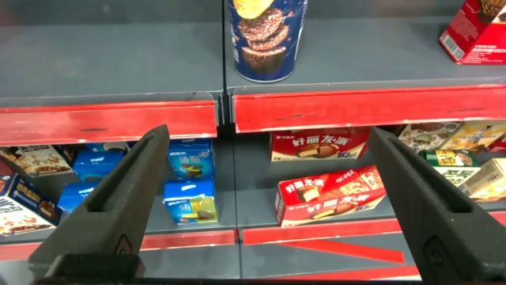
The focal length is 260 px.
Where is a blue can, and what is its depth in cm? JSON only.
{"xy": [266, 20], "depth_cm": 21.4}
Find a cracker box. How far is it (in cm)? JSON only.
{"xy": [315, 198], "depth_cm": 50.4}
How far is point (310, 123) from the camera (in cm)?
27.4
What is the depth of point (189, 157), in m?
0.568
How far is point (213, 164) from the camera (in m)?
0.602
